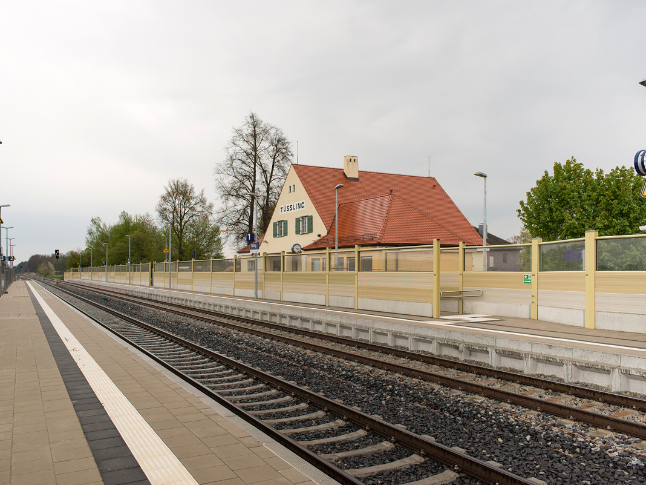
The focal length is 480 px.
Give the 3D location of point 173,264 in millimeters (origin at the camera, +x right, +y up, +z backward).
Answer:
(-13186, -1974, -42148)

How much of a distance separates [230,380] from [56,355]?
3.93 metres

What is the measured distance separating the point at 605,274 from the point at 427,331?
4353mm

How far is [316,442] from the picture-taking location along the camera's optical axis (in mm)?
5199

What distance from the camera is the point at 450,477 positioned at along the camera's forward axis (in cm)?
443

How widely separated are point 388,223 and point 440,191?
1475 cm

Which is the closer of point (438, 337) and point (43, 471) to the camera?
point (43, 471)

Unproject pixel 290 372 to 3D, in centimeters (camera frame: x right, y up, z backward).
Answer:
(-61, -242, -896)

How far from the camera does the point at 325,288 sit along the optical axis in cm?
1996

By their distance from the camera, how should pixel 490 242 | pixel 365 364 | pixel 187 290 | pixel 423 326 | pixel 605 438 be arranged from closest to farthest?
pixel 605 438, pixel 365 364, pixel 423 326, pixel 187 290, pixel 490 242

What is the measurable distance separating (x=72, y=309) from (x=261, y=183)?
28356 millimetres

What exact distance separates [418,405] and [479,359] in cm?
399

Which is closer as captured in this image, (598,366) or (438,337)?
(598,366)

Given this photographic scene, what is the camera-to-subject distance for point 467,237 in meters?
40.1

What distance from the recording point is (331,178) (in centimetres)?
4466

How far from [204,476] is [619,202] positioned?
43318 mm

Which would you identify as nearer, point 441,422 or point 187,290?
point 441,422

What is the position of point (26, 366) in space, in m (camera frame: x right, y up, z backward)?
(-5.27, -2.21, -8.42)

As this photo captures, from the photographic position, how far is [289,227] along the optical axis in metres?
43.5

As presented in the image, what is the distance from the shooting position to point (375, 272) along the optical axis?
674 inches

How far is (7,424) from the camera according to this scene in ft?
17.0

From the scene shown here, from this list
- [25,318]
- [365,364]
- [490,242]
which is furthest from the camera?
[490,242]

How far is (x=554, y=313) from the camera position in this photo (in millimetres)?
12887
